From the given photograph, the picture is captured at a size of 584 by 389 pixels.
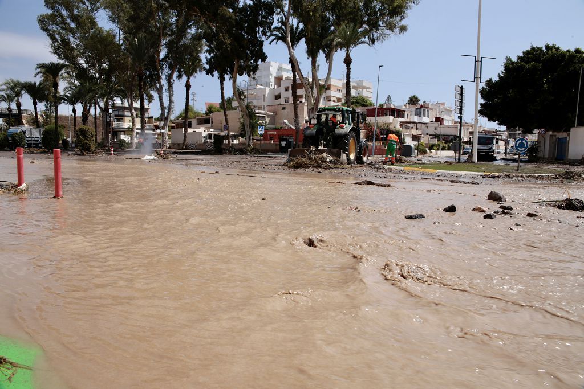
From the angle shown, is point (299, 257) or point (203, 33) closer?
point (299, 257)

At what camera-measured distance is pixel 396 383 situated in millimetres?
2035

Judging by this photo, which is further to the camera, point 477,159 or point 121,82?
point 121,82

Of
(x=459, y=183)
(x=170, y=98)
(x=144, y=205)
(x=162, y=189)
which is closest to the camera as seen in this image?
(x=144, y=205)

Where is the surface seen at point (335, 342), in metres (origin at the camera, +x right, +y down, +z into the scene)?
(0.26, 0.87, 2.39)

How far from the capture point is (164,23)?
41062 mm

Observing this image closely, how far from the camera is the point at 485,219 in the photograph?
6.19 meters

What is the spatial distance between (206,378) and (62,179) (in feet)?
37.1

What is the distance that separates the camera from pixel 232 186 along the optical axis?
33.6 ft

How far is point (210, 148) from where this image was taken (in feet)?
154

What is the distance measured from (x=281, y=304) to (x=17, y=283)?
81.3 inches

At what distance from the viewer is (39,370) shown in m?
2.04

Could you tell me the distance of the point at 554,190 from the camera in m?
10.7

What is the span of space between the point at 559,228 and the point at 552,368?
4.14 m

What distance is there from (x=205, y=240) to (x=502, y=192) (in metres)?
8.23

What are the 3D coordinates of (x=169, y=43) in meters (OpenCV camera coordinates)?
(-12.59, -15.61, 42.06)

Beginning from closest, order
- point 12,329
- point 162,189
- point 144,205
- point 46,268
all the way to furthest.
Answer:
1. point 12,329
2. point 46,268
3. point 144,205
4. point 162,189

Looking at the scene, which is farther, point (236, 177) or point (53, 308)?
point (236, 177)

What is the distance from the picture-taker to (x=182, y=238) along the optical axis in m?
4.69

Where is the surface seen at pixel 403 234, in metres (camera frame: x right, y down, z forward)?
(1.40, 0.51, 5.12)

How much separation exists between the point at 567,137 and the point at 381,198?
28.9 meters

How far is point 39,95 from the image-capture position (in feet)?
173

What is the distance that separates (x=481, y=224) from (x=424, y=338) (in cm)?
389
